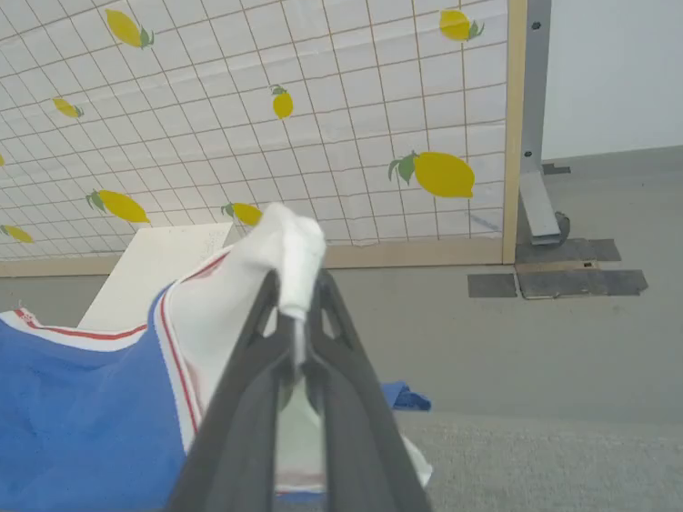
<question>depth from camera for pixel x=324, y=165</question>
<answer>Roughly 68.3 centimeters from the viewpoint.</answer>
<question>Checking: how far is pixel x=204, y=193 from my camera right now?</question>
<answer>Close to 76.2 centimeters.</answer>
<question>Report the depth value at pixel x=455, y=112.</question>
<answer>59.7 centimeters, roughly.</answer>
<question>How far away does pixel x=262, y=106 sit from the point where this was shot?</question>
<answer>Close to 62.3 centimeters.</answer>
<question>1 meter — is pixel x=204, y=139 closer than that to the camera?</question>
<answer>Yes.</answer>
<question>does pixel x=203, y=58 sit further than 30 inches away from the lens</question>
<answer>No.</answer>
